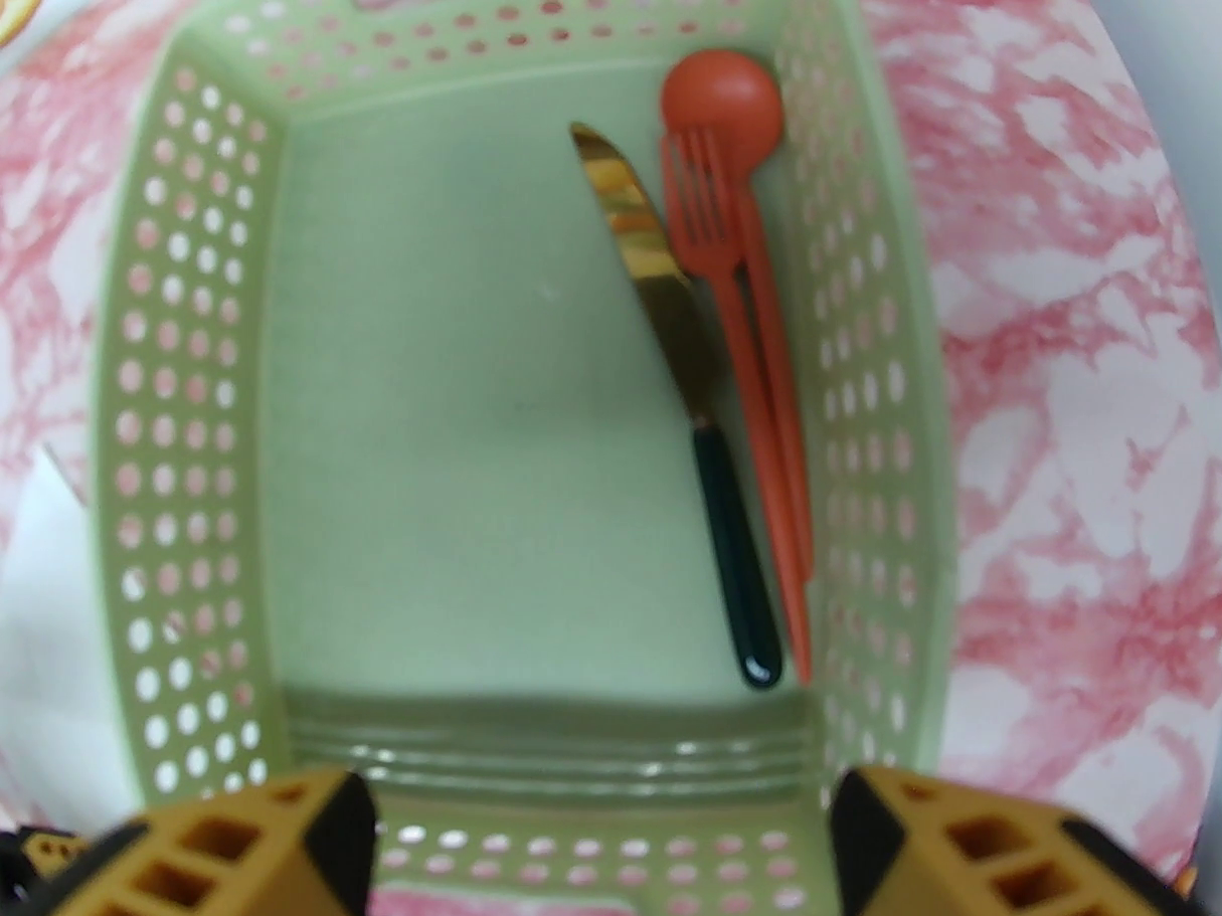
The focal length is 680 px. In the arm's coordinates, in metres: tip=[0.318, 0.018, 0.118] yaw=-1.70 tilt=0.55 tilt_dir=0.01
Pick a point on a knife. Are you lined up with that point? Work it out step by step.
Knife: pixel (664, 288)
Spot straight below the gripper: (643, 665)
Offset right in the image ≈ 0.008 m
Offset up in the image ≈ 0.117 m
Image right, in the arm's axes = (cos(yaw), sin(yaw)) = (cos(-1.70), sin(-1.70)) = (-0.129, -0.992)
Image up, in the arm's axes = (-sin(yaw), cos(yaw)) = (0.992, -0.129)
Move = offset right × image right + offset up × image up = 0.008 × (-0.129, -0.992) + 0.117 × (0.992, -0.129) = (0.115, -0.023) m
Goal = tip + move = (0.318, 0.018) + (0.115, -0.023) = (0.433, -0.005) m
Length of the move = √(0.115² + (-0.023)²) = 0.117 m
Lined up (within 0.02 m)? 0.117 ≥ 0.02, so no
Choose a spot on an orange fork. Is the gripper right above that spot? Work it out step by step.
Orange fork: pixel (699, 201)
Spot straight below the gripper: (643, 665)
Offset right in the image ≈ 0.020 m
Offset up in the image ≈ 0.147 m
Image right, in the arm's axes = (cos(yaw), sin(yaw)) = (cos(-1.70), sin(-1.70)) = (-0.129, -0.992)
Image up, in the arm's axes = (-sin(yaw), cos(yaw)) = (0.992, -0.129)
Move = offset right × image right + offset up × image up = 0.020 × (-0.129, -0.992) + 0.147 × (0.992, -0.129) = (0.143, -0.039) m
Goal = tip + move = (0.318, 0.018) + (0.143, -0.039) = (0.461, -0.021) m
Length of the move = √(0.143² + (-0.039)²) = 0.148 m
Lined up (within 0.02 m)? 0.148 ≥ 0.02, so no
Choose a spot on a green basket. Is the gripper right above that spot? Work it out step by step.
Green basket: pixel (404, 523)
Spot straight below the gripper: (643, 665)
Offset right in the image ≈ -0.077 m
Offset up in the image ≈ 0.045 m
Image right, in the arm's axes = (cos(yaw), sin(yaw)) = (cos(-1.70), sin(-1.70)) = (-0.129, -0.992)
Image up, in the arm's axes = (-sin(yaw), cos(yaw)) = (0.992, -0.129)
Move = offset right × image right + offset up × image up = -0.077 × (-0.129, -0.992) + 0.045 × (0.992, -0.129) = (0.055, 0.071) m
Goal = tip + move = (0.318, 0.018) + (0.055, 0.071) = (0.373, 0.089) m
Length of the move = √(0.055² + 0.071²) = 0.090 m
Lined up (within 0.02 m)? 0.090 ≥ 0.02, so no
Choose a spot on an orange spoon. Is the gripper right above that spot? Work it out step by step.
Orange spoon: pixel (721, 90)
Spot straight below the gripper: (643, 665)
Offset right in the image ≈ 0.029 m
Offset up in the image ≈ 0.184 m
Image right, in the arm's axes = (cos(yaw), sin(yaw)) = (cos(-1.70), sin(-1.70)) = (-0.129, -0.992)
Image up, in the arm's axes = (-sin(yaw), cos(yaw)) = (0.992, -0.129)
Move = offset right × image right + offset up × image up = 0.029 × (-0.129, -0.992) + 0.184 × (0.992, -0.129) = (0.179, -0.053) m
Goal = tip + move = (0.318, 0.018) + (0.179, -0.053) = (0.497, -0.035) m
Length of the move = √(0.179² + (-0.053)²) = 0.187 m
Lined up (within 0.02 m)? 0.187 ≥ 0.02, so no
